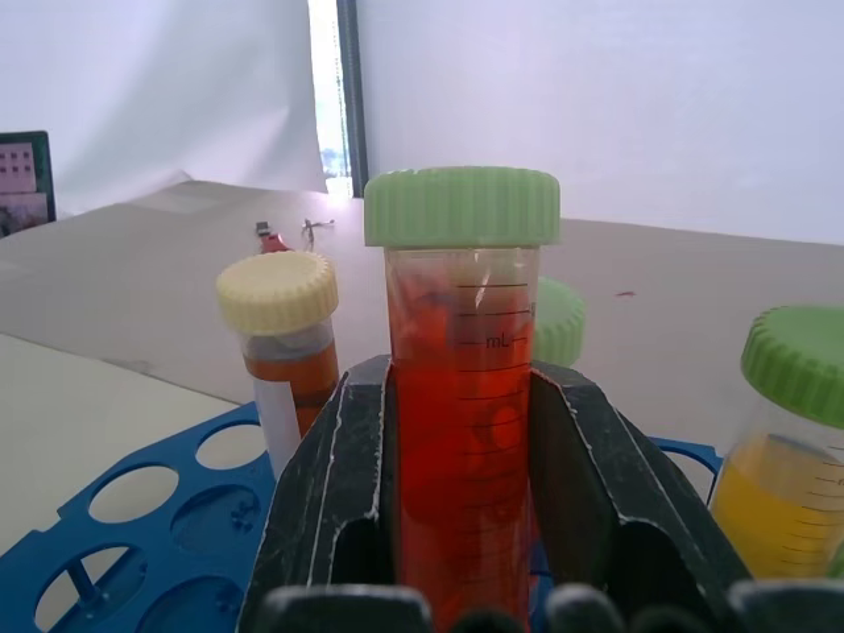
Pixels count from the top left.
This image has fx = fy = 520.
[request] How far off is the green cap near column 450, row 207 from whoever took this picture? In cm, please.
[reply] 7.7 centimetres.
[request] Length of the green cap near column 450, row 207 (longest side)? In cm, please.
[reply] 3.1 centimetres.
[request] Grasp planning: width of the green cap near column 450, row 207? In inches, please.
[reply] 0.5 inches.
